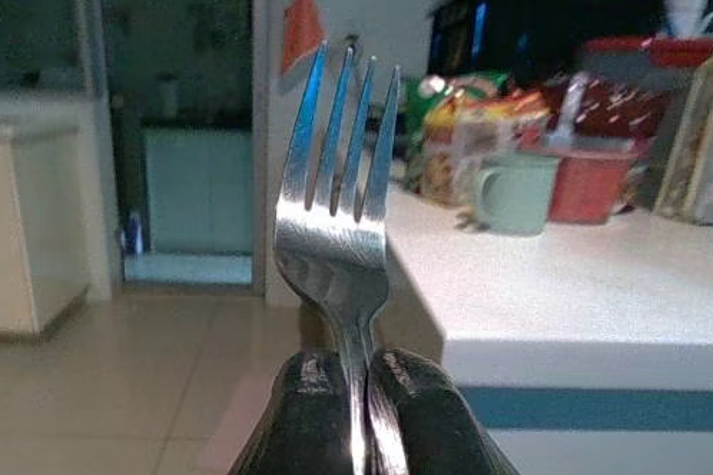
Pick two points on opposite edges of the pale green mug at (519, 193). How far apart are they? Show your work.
Actual span ≈ 8.0 cm
Edges: (476, 187), (551, 198)
Span in the image = √((551 - 476)² + (198 - 187)²) = 76 px
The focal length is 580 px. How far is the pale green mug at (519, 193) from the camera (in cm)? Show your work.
Distance = focal length × actual span / span in the image = 580 × 8.0 / 76 = 61.1 cm
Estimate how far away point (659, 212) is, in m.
0.74
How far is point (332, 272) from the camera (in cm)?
12.1
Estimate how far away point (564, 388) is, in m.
0.37
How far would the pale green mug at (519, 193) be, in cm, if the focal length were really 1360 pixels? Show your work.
Distance = focal length × actual span / span in the image = 1360 × 8.0 / 76 = 143.2 cm
